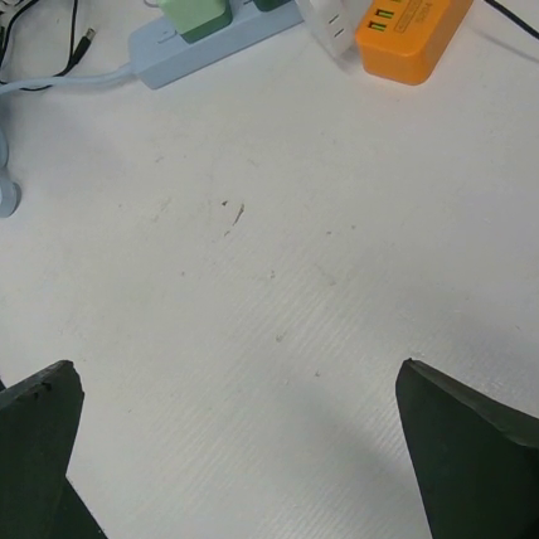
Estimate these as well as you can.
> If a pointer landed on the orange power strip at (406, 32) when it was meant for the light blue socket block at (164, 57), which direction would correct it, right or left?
left
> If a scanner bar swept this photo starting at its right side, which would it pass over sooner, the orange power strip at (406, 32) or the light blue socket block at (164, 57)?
the orange power strip
